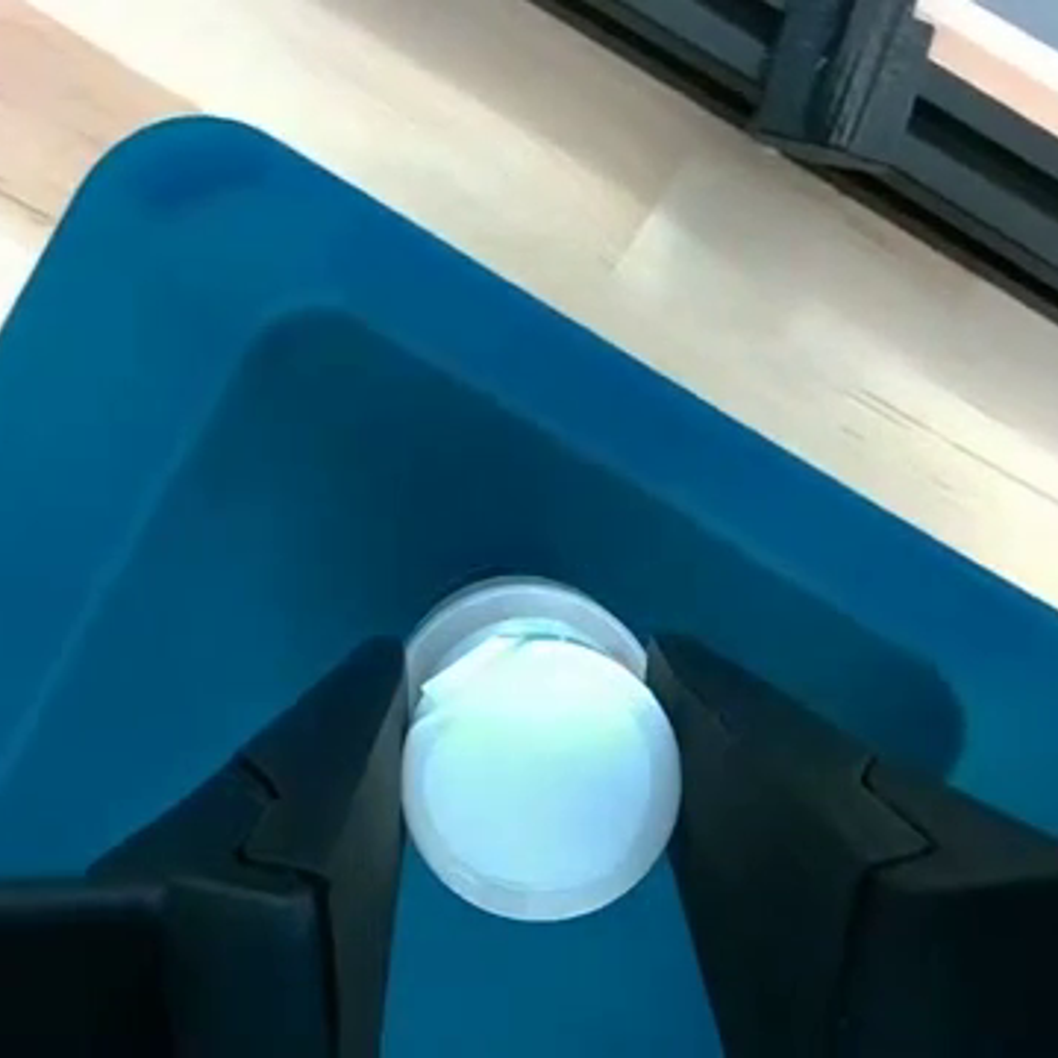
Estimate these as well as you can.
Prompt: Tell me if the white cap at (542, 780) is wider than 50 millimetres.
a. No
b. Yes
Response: a.

